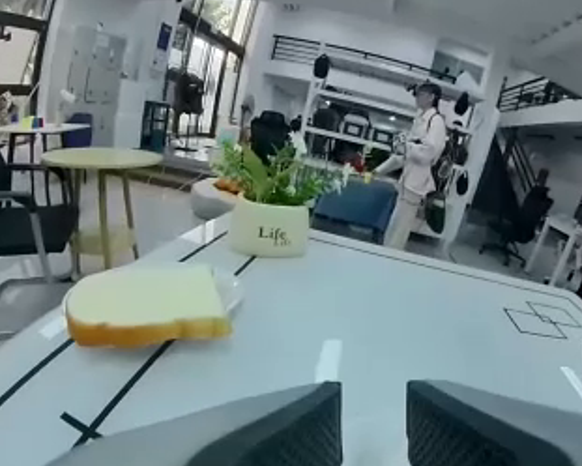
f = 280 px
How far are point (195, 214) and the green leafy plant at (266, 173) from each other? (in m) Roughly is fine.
2.62 meters

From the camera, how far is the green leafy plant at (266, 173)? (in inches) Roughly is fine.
17 inches

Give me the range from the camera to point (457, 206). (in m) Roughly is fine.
3.11 meters

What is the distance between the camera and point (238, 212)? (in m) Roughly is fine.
0.42 meters

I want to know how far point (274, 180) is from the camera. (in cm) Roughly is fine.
42 centimeters

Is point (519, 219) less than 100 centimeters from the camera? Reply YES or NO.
NO

